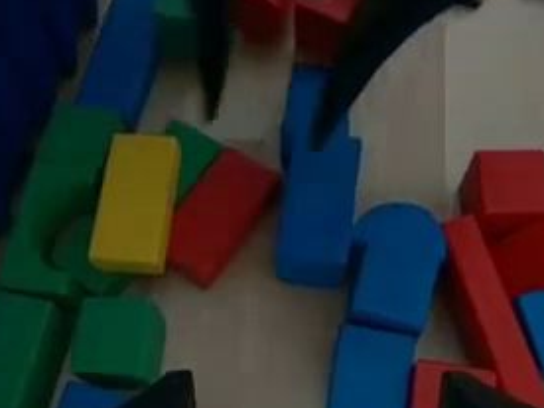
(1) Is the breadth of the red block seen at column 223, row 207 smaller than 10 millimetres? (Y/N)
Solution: N
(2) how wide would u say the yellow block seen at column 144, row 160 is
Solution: 31 millimetres
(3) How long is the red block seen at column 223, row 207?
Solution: 61 millimetres
